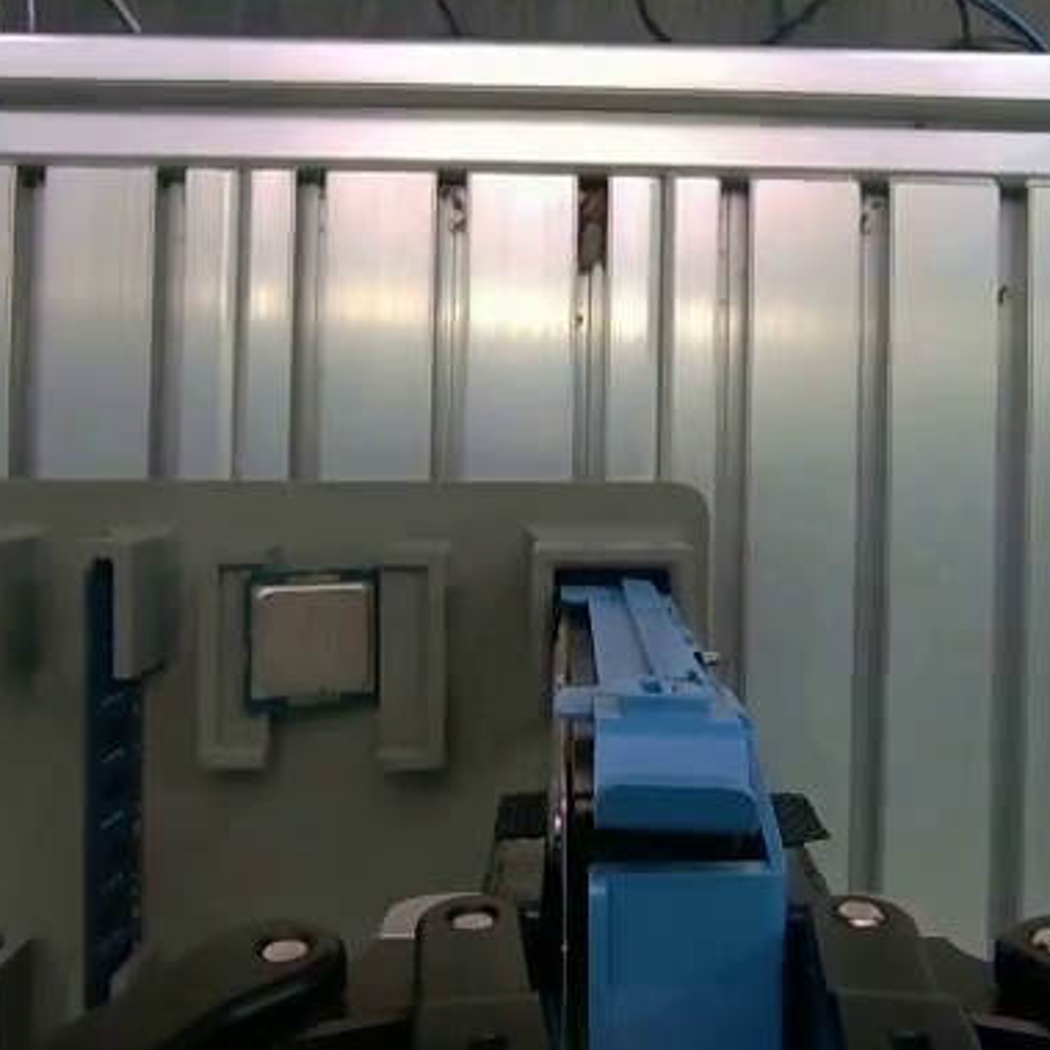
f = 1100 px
To pan the camera from the grey plastic fixture toward the small square silver processor chip at (313,642), which way should it turn, right or left? -> right
Would a robot that believes the grey plastic fixture is further right than the small square silver processor chip at (313,642) in this view be mistaken? -> yes
